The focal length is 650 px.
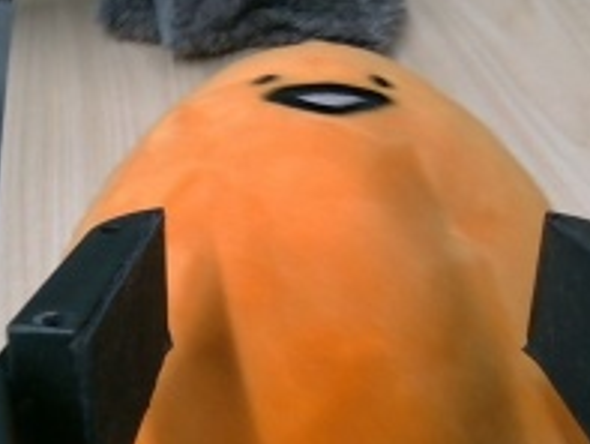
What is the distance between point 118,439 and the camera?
7.7cm

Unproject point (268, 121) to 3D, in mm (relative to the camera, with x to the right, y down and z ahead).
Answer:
(-6, -23, 146)

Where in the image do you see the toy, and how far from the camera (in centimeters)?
(342, 148), 13.1 centimeters

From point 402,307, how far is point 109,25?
27.5 cm

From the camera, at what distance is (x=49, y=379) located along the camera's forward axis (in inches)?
2.63

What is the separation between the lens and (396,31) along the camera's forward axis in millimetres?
308

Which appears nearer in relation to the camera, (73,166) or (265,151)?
(265,151)

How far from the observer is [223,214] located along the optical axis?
4.73 inches

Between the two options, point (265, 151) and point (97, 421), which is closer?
point (97, 421)

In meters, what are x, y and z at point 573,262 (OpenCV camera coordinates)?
(0.038, 0.006, 0.090)

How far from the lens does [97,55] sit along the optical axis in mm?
321

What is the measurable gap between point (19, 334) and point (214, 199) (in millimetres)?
62

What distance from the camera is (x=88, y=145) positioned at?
0.927 ft

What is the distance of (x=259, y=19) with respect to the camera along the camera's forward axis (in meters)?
0.303

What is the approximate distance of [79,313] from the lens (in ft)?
0.229

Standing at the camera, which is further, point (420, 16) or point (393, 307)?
point (420, 16)

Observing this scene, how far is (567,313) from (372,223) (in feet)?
0.113

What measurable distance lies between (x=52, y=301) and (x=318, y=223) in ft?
0.190
